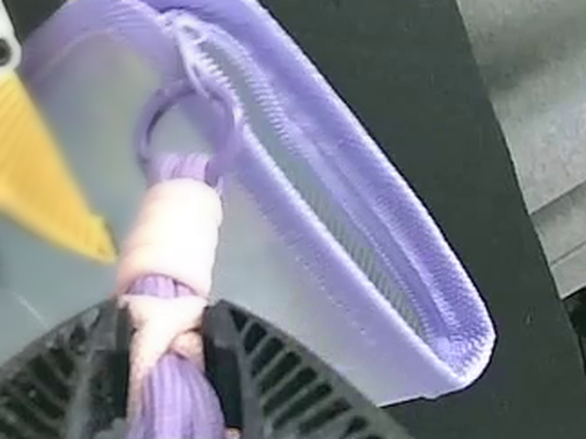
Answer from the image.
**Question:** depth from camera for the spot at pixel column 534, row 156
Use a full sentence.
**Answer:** The photo places the spot at pixel column 534, row 156 at a depth of 723 millimetres.

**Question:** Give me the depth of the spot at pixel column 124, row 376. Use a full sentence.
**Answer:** From the lens, the spot at pixel column 124, row 376 is about 121 millimetres away.

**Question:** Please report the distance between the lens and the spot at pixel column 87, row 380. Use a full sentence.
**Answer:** Judging by eye, the spot at pixel column 87, row 380 is 110 millimetres from the camera.

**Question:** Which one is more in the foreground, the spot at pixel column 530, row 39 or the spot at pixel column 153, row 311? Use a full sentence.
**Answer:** The nearer to the camera, of the spot at pixel column 530, row 39 and the spot at pixel column 153, row 311, is the spot at pixel column 153, row 311.

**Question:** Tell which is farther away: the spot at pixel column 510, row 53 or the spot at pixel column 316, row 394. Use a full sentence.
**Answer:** When the spot at pixel column 510, row 53 and the spot at pixel column 316, row 394 are compared by camera distance, the farther is the spot at pixel column 510, row 53.

